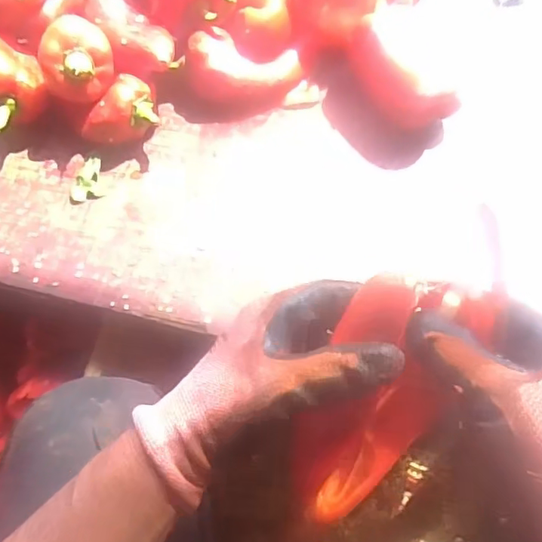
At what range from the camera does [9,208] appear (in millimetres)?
528

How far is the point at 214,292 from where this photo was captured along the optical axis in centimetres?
46.5

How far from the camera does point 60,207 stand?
522 millimetres

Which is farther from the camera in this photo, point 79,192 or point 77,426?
point 79,192

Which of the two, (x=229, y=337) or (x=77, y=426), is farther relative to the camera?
(x=77, y=426)

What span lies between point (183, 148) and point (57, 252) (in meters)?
0.162

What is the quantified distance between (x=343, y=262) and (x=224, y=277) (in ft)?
0.348

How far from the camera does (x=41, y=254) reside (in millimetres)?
503

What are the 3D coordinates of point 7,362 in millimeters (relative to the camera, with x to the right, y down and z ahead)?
(-310, 108, 628)

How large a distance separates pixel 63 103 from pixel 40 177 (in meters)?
0.078

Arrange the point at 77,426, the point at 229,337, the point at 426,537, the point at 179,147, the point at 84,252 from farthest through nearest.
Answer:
the point at 426,537 → the point at 179,147 → the point at 84,252 → the point at 77,426 → the point at 229,337

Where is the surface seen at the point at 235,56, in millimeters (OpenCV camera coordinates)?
(-36, -216, 540)

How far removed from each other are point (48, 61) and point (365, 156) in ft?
1.026

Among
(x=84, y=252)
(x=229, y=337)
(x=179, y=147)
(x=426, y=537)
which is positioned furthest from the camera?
(x=426, y=537)

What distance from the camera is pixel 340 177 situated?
0.520 meters

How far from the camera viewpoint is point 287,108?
0.561m

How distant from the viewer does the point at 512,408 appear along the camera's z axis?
241mm

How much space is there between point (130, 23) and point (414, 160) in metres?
0.318

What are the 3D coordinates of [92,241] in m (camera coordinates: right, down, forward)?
(-0.167, -0.027, 0.501)

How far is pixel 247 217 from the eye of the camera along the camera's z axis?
50.4 cm

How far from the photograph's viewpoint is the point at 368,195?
506 mm

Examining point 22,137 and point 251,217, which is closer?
point 251,217

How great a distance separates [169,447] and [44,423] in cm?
10.6
